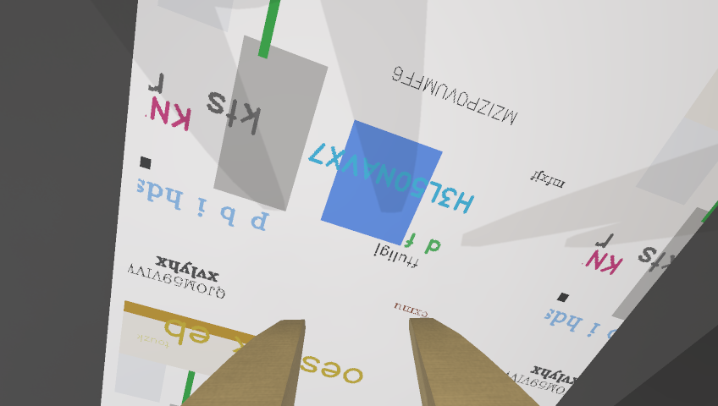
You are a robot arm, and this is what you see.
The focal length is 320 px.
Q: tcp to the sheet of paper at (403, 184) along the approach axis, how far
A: 2.5 centimetres
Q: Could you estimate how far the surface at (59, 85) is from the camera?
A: 10.4 centimetres
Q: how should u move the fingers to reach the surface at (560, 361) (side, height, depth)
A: right: 9.3 centimetres, down: 4.3 centimetres, forward: 2.2 centimetres
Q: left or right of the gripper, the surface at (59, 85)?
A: left
